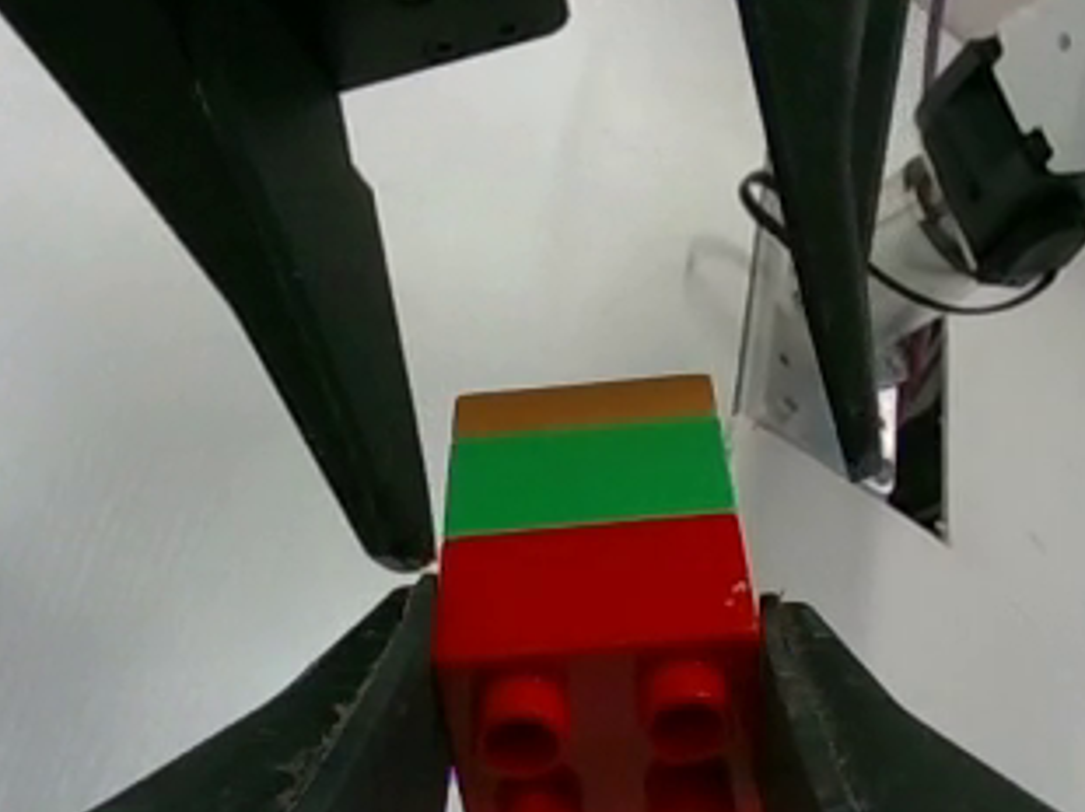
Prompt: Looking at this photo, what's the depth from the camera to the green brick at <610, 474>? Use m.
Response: 0.152 meters

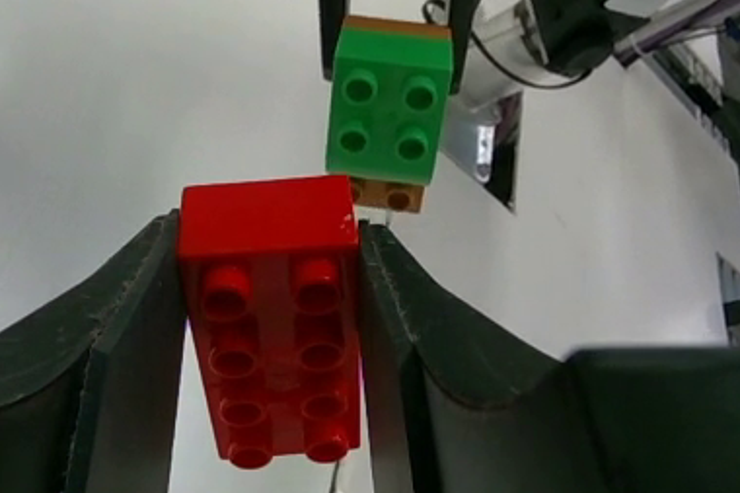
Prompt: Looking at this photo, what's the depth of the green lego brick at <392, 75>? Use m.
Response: 0.205 meters

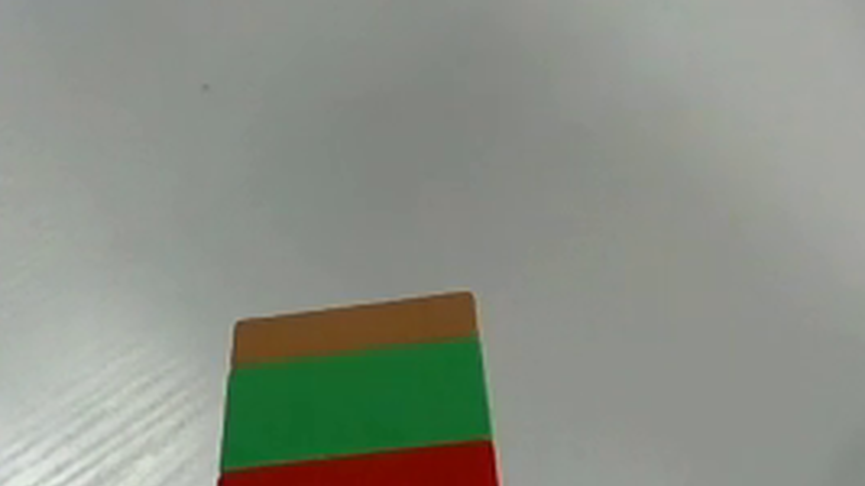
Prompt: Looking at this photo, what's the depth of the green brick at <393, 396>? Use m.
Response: 0.152 meters

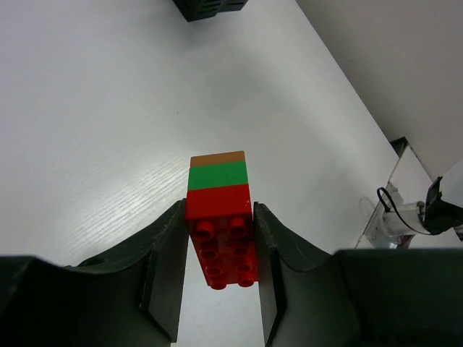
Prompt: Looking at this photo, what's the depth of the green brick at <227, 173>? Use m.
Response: 0.152 meters

